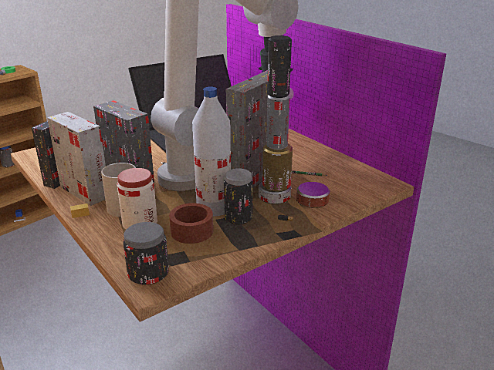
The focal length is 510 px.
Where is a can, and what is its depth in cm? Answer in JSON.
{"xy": [278, 122], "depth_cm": 122.4}
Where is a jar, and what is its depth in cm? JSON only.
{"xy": [137, 196], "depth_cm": 115.0}
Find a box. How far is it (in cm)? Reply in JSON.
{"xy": [124, 135], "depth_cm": 131.1}
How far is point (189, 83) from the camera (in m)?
1.279
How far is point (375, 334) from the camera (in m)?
1.713
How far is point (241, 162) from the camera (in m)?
1.320
